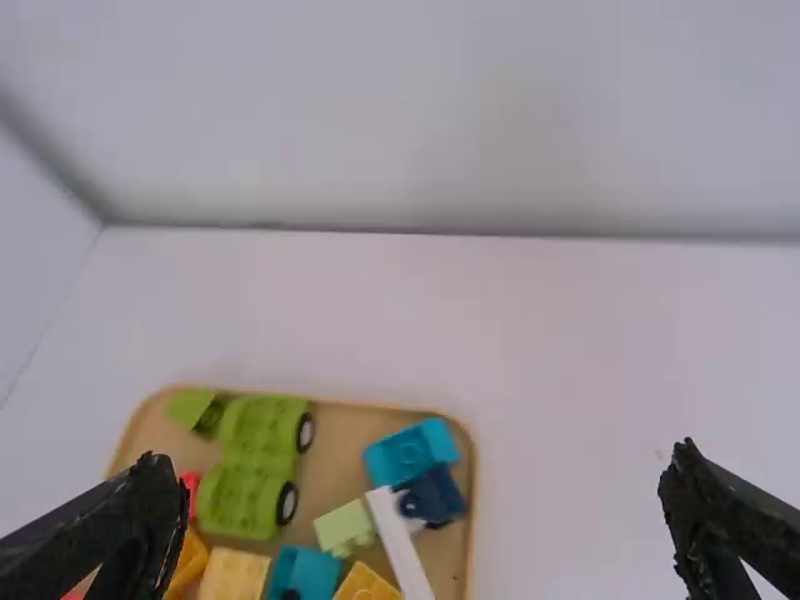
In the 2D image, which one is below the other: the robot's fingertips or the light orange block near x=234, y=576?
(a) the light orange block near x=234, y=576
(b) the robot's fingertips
(a) the light orange block near x=234, y=576
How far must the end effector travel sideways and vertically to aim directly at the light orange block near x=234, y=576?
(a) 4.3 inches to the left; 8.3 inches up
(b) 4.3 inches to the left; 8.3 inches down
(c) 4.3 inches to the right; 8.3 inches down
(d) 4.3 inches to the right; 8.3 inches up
(b) 4.3 inches to the left; 8.3 inches down
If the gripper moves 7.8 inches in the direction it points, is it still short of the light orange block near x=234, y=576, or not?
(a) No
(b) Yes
(a) No
